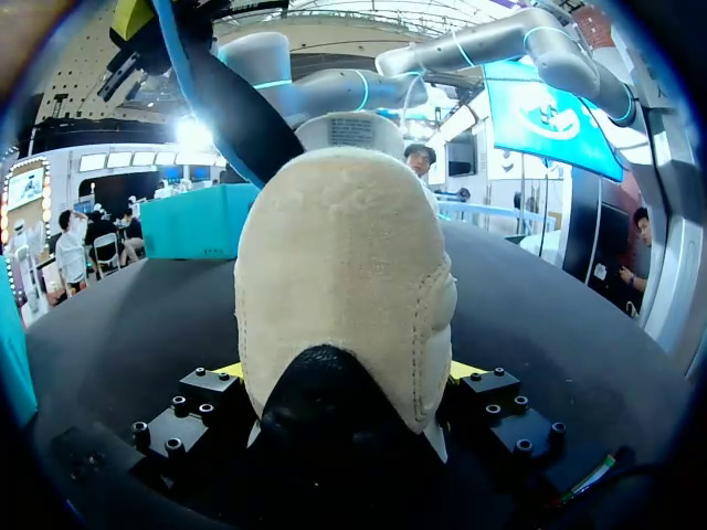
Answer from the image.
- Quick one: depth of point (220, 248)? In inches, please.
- Approximately 15.1 inches.
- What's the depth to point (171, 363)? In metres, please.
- 0.133 metres, roughly.
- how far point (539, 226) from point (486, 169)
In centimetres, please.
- 264.1 centimetres or so.
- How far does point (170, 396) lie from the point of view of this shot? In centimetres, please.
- I'd say 10.3 centimetres.
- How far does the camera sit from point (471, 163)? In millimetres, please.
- That's 4400 millimetres.
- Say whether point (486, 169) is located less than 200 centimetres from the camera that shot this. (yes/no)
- No.
